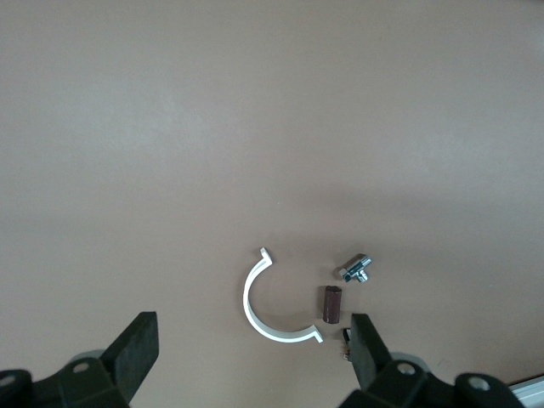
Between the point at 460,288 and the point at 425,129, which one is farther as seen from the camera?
the point at 460,288

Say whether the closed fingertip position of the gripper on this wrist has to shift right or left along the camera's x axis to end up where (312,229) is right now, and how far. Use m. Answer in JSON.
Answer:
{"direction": "right", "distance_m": 0.076}

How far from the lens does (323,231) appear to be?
58.1cm

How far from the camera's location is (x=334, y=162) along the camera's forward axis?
56.3 cm

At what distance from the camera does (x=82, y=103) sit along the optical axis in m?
0.531

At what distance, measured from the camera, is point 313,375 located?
0.622 meters

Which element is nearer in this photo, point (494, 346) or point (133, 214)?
point (133, 214)

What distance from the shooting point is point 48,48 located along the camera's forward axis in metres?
0.516

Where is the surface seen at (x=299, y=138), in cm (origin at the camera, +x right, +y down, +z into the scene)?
(4.2, -11.5, 55.4)

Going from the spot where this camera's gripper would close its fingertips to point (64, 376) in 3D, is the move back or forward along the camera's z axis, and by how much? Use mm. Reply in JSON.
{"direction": "back", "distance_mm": 63}

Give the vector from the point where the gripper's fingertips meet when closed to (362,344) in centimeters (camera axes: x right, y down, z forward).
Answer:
(4.5, -0.8, -3.4)

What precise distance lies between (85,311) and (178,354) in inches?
7.20

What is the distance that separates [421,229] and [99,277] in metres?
0.578

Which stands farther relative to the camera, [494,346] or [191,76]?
[494,346]

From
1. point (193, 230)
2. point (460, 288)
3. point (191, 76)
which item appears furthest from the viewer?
point (460, 288)

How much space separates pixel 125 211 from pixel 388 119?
473 mm

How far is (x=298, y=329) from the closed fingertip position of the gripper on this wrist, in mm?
474

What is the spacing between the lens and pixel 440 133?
56.3 cm

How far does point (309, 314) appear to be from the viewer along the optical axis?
603 millimetres

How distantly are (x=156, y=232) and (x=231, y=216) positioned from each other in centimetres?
13.2

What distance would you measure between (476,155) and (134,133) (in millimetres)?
585

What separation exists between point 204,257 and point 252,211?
118 millimetres

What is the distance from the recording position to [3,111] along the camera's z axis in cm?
52.7

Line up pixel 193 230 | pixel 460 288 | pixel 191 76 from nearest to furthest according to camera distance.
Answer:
1. pixel 191 76
2. pixel 193 230
3. pixel 460 288

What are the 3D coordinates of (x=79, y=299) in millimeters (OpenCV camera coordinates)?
(-347, 163, 580)

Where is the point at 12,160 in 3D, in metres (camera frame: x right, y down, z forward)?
(-0.434, -0.078, 0.539)

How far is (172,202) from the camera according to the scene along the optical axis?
0.562 metres
